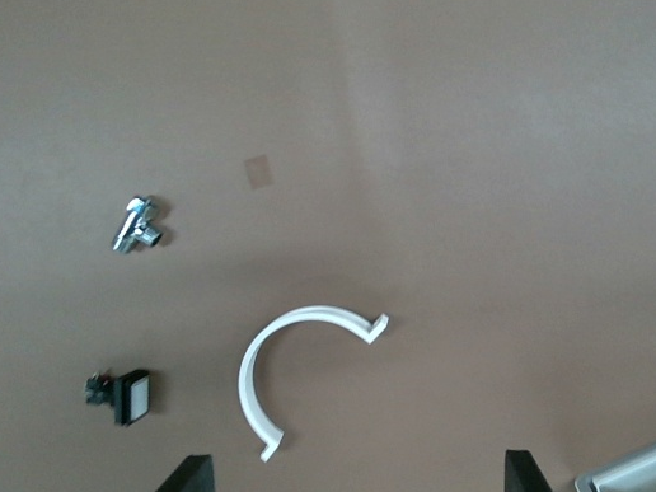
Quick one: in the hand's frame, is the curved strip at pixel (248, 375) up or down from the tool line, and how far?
7.1 cm down
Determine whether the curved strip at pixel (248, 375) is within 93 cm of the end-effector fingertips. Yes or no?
yes
